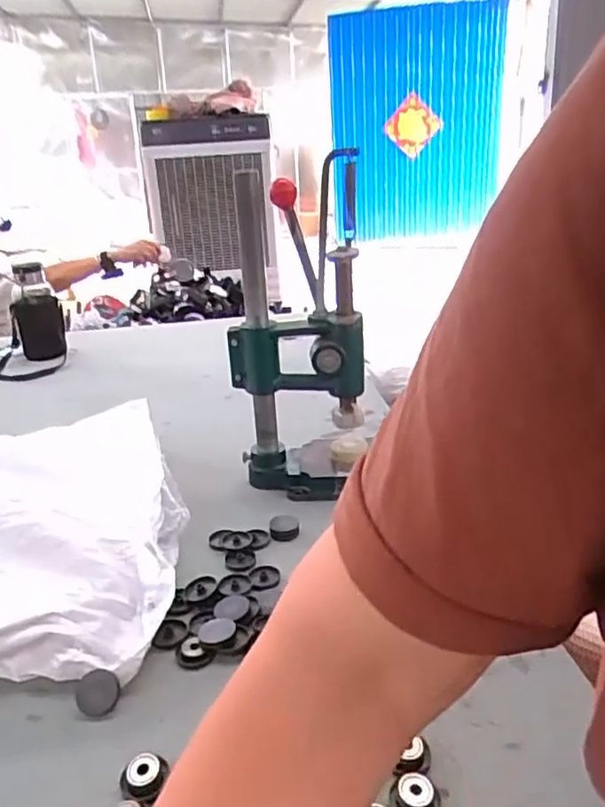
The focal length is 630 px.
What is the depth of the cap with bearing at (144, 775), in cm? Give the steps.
Edges: (145, 752), (145, 803)
Real size ~ 3.4 cm
Size in pixels = 803 - 752 = 51 px
Depth = focal length * real size / size in pixels = 630 * 3.4 / 51 = 42.0 cm
